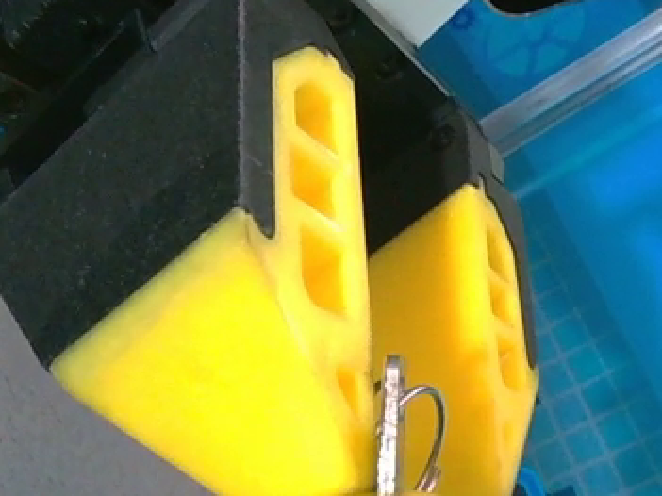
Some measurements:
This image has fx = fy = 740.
> how far away is the point at (283, 181) from the camera in this shot
Give it in centimetres.
The depth is 9.2 centimetres.
> What's the distance to the point at (251, 338) from the camera position, in centimetres?
8.5 centimetres from the camera.
> What depth would a depth sensor at the camera report for the point at (349, 446), in centimetres?
Roughly 8.8 centimetres from the viewpoint.
> Please report the distance between the lens and the point at (115, 291). Give it in centimetres.
9.2 centimetres.
> How far from the camera would you say the point at (625, 251) is, in centimetres?
78.5 centimetres from the camera.
> Of the point at (136, 297) and the point at (42, 400), which lies nearer to the camera?
The point at (136, 297), I think.
> How far is the point at (42, 400) located from the point at (349, 446), in centimetres?
About 57.9 centimetres, straight-line.
> Now find how far the point at (136, 297) is from the point at (251, 338). Give it in centimetres.
Just about 1.5 centimetres.
